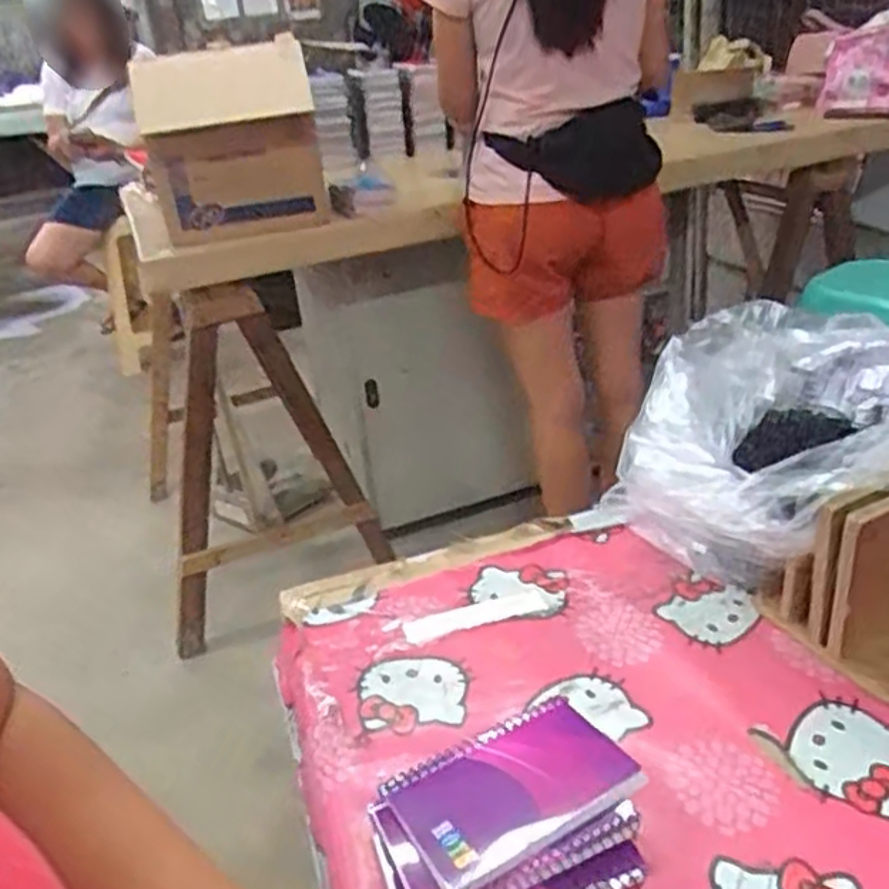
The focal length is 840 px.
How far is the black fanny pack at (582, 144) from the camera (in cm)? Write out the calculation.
Edges: (487, 147), (644, 108)
Real size ≈ 27.3 cm
Size in the image = √((644 - 487)² + (147 - 108)²) = 162 px
Depth = focal length · real size / size in the image = 840 · 27.3 / 162 = 141.6 cm
